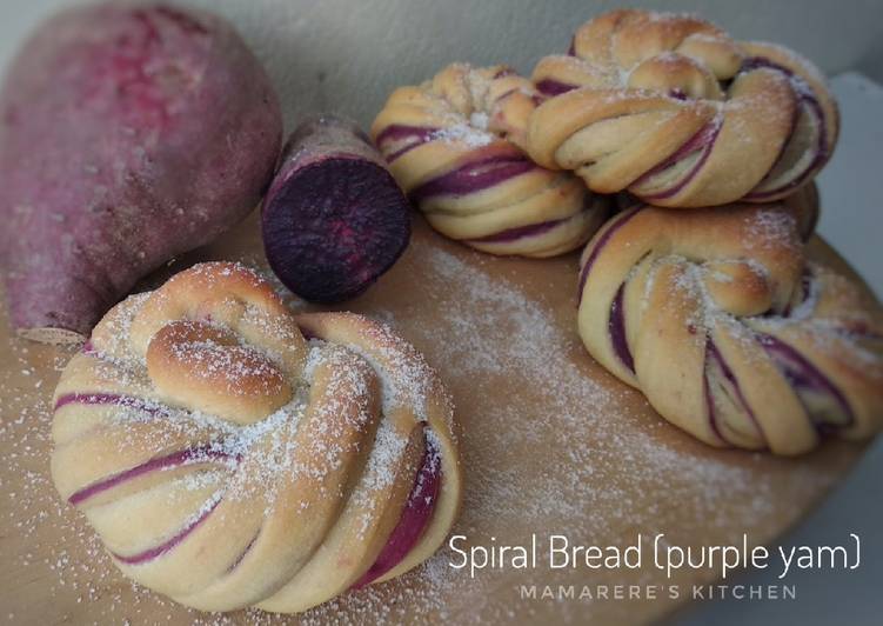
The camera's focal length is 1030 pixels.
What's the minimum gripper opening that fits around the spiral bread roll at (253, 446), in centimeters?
10.0
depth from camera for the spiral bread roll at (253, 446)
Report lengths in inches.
9.6
